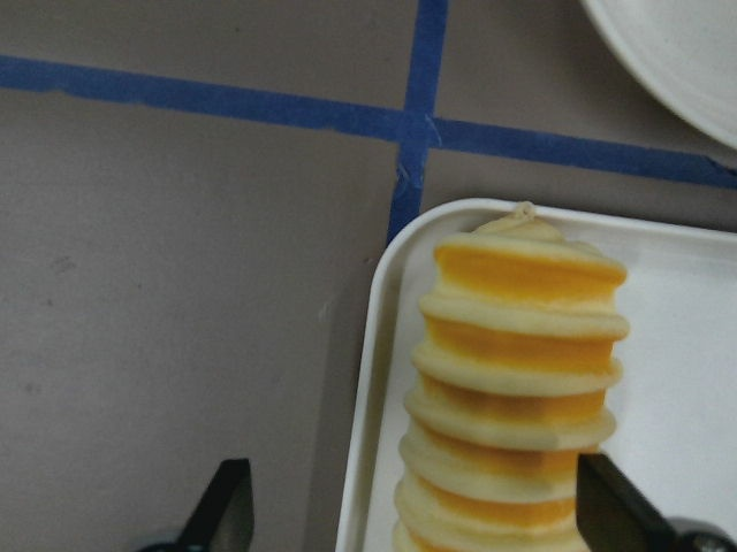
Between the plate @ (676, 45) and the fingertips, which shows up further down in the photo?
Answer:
The fingertips
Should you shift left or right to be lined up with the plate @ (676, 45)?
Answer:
Right
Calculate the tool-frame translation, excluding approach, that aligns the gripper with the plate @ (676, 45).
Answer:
Right by 8.8 centimeters, then up by 13.1 centimeters
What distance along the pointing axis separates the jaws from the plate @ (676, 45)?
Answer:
~2.9 centimeters
